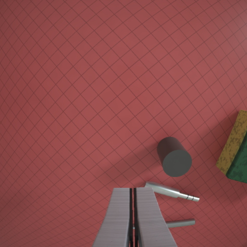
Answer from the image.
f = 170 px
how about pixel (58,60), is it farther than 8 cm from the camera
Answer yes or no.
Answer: Yes
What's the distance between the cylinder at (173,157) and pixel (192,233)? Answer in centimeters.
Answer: 15.4 cm
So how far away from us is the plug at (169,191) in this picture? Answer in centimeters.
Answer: 15.9 cm
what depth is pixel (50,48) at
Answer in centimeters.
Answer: 14.2 cm
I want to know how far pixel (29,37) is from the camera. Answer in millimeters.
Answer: 139 mm
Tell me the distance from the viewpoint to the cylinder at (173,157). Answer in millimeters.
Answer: 125 mm
